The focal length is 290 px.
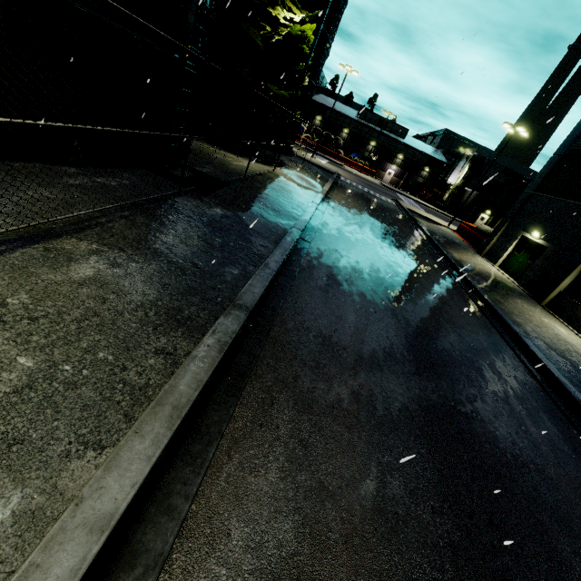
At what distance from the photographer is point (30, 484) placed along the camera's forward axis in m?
2.26

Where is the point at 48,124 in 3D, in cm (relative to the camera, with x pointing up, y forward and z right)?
(216, 379, -316)

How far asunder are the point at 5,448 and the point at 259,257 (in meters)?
5.57

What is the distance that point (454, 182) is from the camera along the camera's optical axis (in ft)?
178

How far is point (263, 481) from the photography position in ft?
9.11

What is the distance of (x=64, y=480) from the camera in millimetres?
2359

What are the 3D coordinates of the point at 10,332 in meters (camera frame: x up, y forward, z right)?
(-0.43, 2.97, -2.86)

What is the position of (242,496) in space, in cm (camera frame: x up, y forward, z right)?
(-184, 261, -43)

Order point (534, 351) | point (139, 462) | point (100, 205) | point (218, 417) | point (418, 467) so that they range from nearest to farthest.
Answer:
point (139, 462) < point (218, 417) < point (418, 467) < point (100, 205) < point (534, 351)

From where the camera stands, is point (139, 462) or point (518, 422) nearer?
point (139, 462)

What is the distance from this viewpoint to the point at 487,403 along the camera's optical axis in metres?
5.50

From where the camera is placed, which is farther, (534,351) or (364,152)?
(364,152)

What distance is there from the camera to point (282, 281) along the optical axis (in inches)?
242

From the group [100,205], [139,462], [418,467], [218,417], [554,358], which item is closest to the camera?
[139,462]

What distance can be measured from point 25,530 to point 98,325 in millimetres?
2030

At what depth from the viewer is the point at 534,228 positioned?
60.3 feet

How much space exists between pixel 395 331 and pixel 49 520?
5.99 m

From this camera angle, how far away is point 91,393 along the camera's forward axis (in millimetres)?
2988

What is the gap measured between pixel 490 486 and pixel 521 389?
3.70 metres

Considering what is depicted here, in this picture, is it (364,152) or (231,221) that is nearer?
(231,221)

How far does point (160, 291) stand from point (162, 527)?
3.14 metres

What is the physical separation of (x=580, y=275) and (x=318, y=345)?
1657 centimetres

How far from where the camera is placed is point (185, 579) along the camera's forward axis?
2.04 metres
